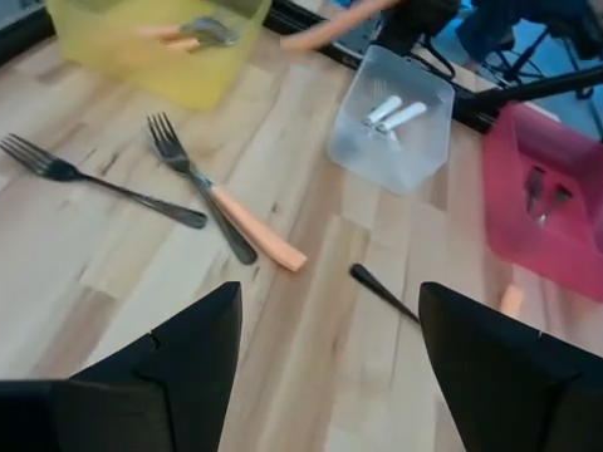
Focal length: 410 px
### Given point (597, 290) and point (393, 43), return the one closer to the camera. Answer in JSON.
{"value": "point (597, 290)"}

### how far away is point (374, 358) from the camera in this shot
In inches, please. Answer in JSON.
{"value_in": 13.5}

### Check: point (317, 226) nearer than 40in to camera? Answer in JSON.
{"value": true}

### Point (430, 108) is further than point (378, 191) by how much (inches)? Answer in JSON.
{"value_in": 3.2}

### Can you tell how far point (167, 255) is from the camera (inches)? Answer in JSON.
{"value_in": 13.2}

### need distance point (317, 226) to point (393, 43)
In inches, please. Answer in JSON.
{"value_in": 13.2}

